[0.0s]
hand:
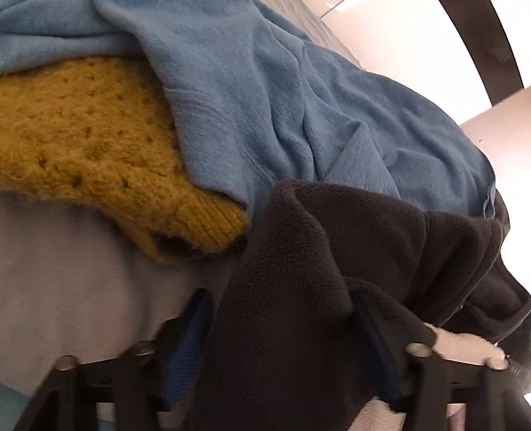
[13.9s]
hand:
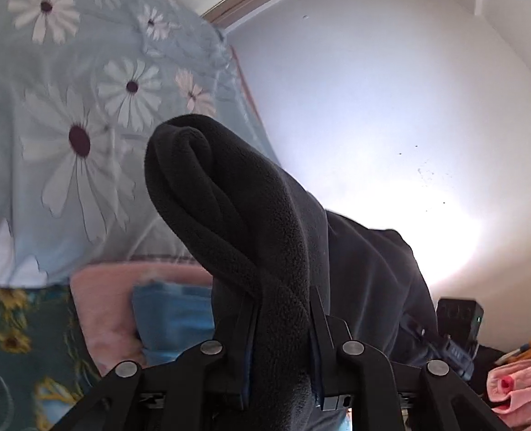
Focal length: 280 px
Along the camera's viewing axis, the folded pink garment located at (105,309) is 10 inches out.
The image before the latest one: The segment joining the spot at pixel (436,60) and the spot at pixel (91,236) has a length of 56 inches.
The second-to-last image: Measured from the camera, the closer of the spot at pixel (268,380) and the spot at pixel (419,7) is the spot at pixel (268,380).
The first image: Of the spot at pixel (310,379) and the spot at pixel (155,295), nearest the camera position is the spot at pixel (310,379).
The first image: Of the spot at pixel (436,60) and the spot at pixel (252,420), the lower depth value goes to the spot at pixel (252,420).
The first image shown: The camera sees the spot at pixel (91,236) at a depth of 4 inches.
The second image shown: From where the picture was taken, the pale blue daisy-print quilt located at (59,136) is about 11 inches away.
